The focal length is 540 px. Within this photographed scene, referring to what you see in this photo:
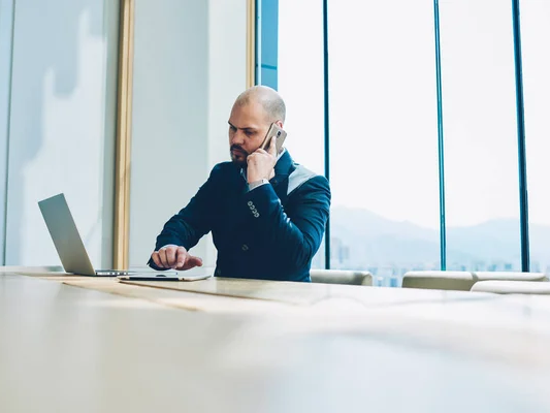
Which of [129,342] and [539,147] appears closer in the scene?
[129,342]

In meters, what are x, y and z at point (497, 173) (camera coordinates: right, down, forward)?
(1.93, -0.28, 4.74)

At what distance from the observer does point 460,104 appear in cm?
473

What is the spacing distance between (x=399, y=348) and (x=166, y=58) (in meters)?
4.47

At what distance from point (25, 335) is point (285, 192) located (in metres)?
1.81

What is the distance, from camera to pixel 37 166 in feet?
12.2

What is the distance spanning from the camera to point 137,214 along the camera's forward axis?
4253 mm

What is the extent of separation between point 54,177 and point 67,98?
588mm

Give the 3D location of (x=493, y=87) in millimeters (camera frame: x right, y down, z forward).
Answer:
(1877, -1023, 4683)

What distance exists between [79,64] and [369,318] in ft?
13.2

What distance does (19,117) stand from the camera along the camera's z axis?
3.62 metres

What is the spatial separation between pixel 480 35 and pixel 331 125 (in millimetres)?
1494

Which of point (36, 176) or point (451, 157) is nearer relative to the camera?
point (36, 176)

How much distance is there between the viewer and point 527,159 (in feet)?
12.2

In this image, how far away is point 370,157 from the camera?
16.2ft

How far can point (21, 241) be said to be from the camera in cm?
357

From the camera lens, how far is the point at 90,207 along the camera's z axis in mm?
4037

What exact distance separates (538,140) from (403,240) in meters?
1.54

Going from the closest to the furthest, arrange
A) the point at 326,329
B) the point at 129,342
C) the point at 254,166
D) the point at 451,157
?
1. the point at 129,342
2. the point at 326,329
3. the point at 254,166
4. the point at 451,157

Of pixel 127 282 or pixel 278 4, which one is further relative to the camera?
pixel 278 4

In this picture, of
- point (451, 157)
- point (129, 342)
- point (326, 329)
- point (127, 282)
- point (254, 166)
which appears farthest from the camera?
point (451, 157)

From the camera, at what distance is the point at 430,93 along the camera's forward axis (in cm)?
450

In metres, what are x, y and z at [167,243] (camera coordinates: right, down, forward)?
(-0.42, 0.14, 2.11)
